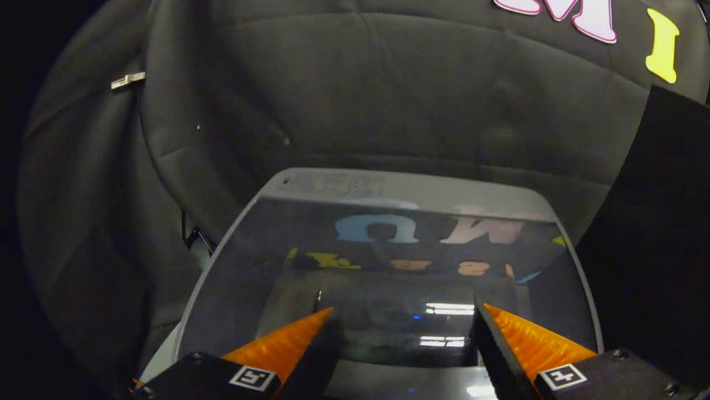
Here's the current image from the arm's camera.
Q: Which one is less deep in the scene, the spot at 289,213 or the spot at 348,98?
A: The spot at 289,213.
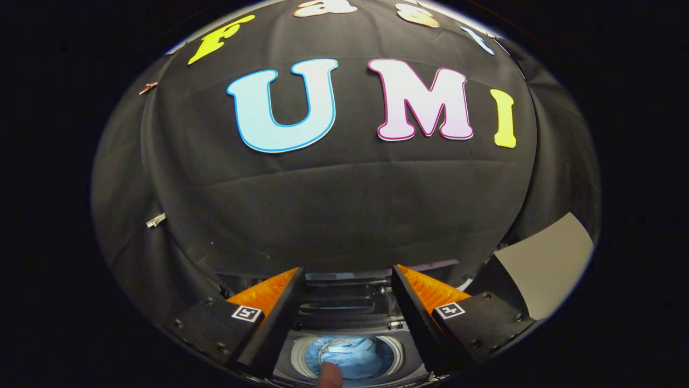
Q: Which one is less deep in the scene, the spot at 413,152 or the spot at 496,198?
A: The spot at 413,152.
